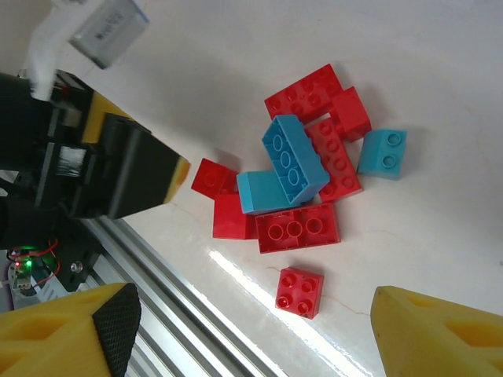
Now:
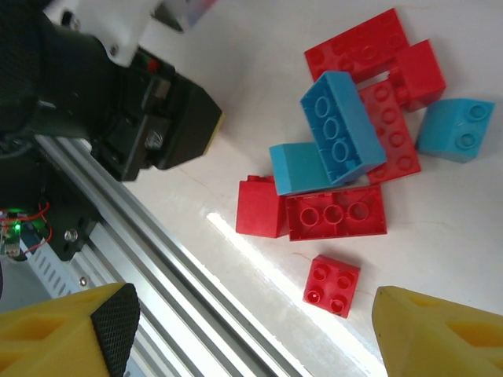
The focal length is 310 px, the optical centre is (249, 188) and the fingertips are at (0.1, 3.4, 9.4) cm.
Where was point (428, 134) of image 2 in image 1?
[364, 159]
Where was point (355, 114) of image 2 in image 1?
[302, 146]
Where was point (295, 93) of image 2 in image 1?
[261, 133]
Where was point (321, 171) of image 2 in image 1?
[282, 194]
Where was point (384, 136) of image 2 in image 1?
[330, 162]
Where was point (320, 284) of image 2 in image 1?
[288, 291]
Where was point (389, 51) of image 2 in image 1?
[327, 96]
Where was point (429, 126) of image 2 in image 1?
[365, 152]
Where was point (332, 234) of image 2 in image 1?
[294, 246]
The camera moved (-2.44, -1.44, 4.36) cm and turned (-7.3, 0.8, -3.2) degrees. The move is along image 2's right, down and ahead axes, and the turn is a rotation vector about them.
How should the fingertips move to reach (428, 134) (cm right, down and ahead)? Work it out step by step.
Match in image 1: (364, 159)
Lens distortion: small
Without the rotation = (364, 159) rotated by (7.3, -0.8, 3.2) degrees = (364, 125)
Disparity in x = 364 - 428 = -64 px
Pixels from centre = 364 - 249 = 115 px
Depth = (focal length * move right - pixels from centre * move ahead) / disparity = (310 * (-2.44) - 115 * 4.36) / (-64) = (-756.4 - 501.4) / (-64) = -1257.8 / (-64) = 19.7 cm
Right of the camera = (x - centre x) * depth / focal length = (428 - 249) * 19.7 / 310 = 11.4 cm
Down from the camera = (y - centre y) * depth / focal length = (134 - 188) * 19.7 / 310 = -3.4 cm
Offset = (right, down, depth) - fingertips = (11.4, -3.4, 19.7) - (0.1, 3.4, 9.4) = (11.3, -6.8, 10.3) cm
Is that point where the fingertips would close? no
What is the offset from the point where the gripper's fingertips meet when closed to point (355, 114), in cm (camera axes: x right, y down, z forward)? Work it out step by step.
Match in image 1: (302, 146)
Lens distortion: small
Without the rotation = (302, 146) rotated by (7.3, -0.8, 3.2) degrees = (302, 108)
Disparity in x = 302 - 355 = -53 px
Pixels from centre = 302 - 249 = 53 px
Depth = (focal length * move right - pixels from centre * move ahead) / disparity = (310 * (-2.44) - 53 * 4.36) / (-53) = (-756.4 - 231.08) / (-53) = -987.48 / (-53) = 18.6 cm
Right of the camera = (x - centre x) * depth / focal length = (355 - 249) * 18.6 / 310 = 6.4 cm
Down from the camera = (y - centre y) * depth / focal length = (114 - 188) * 18.6 / 310 = -4.4 cm
Offset = (right, down, depth) - fingertips = (6.4, -4.4, 18.6) - (0.1, 3.4, 9.4) = (6.3, -7.8, 9.2) cm
Is that point where the fingertips would close? no
